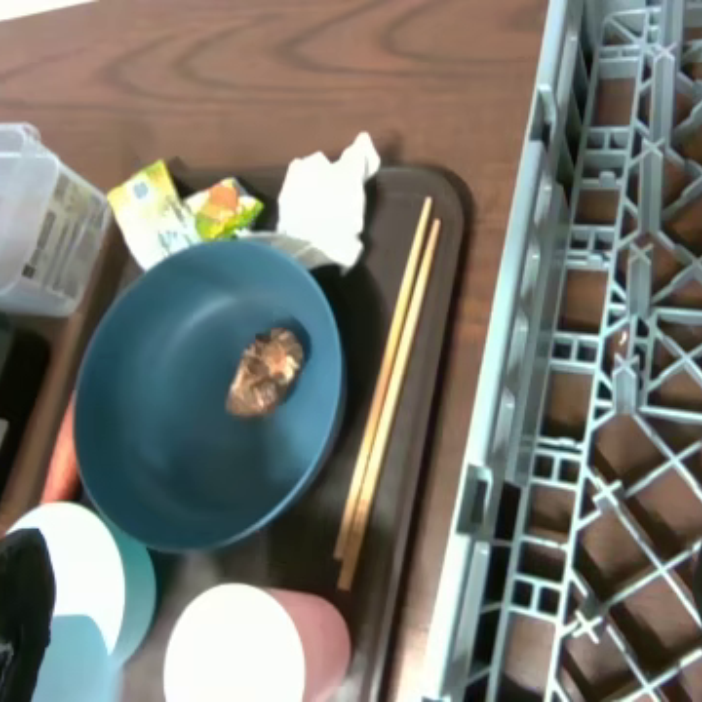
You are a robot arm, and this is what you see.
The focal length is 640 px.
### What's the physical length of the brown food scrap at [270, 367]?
I'd put the brown food scrap at [270, 367] at 6.0 cm.

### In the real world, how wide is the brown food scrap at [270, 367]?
About 3.6 cm.

